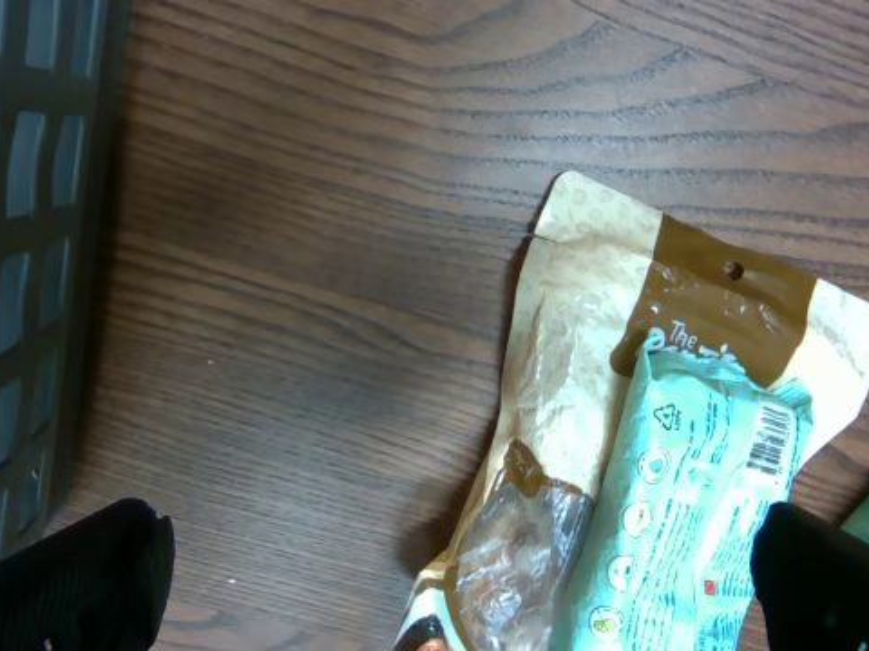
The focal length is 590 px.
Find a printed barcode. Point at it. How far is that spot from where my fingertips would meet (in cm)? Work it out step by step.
Where the fingertips would meet: at (437, 534), depth ≈ 9.5 cm
Printed barcode: at (775, 424), depth ≈ 21.5 cm
Ahead = object depth - fingertip depth = 21.5 - 9.5 = 12.0 cm
Right of the fingertips ≈ 12.3 cm
Down from the fingertips ≈ 0.2 cm
Straight-line distance = √(ahead² + right² + down²) = √(12.0² + 12.3² + 0.2²) = 17.2 cm
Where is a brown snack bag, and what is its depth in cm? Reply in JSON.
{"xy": [634, 281], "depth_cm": 21.5}
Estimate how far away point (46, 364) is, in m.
0.186
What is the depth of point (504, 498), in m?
0.226
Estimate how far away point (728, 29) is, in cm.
20.9
